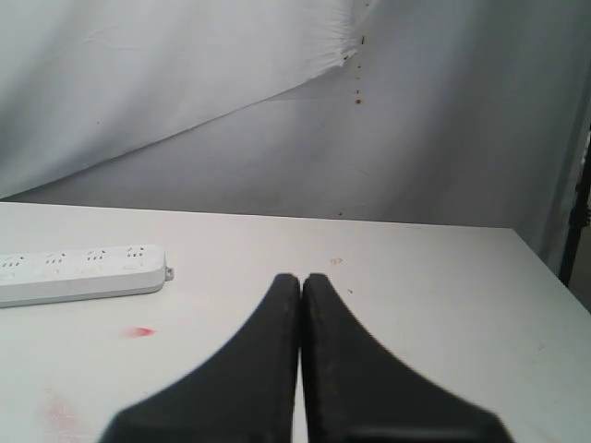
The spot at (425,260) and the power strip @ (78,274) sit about 17.0in from each other.
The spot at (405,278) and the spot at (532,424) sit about 8.8in from each other.
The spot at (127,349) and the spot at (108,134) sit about 26.4in from each other.
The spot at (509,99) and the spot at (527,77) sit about 2.0in from each other.
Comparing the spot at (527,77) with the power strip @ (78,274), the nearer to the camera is the power strip @ (78,274).
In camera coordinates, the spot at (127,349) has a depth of 17.1in.
